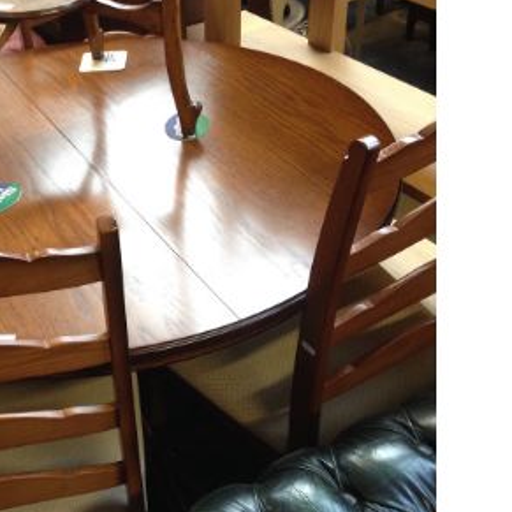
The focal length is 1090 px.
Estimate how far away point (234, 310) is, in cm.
149.5
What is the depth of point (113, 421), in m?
1.428
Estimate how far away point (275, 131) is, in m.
1.832
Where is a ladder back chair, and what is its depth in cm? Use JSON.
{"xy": [342, 319], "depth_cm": 150.8}
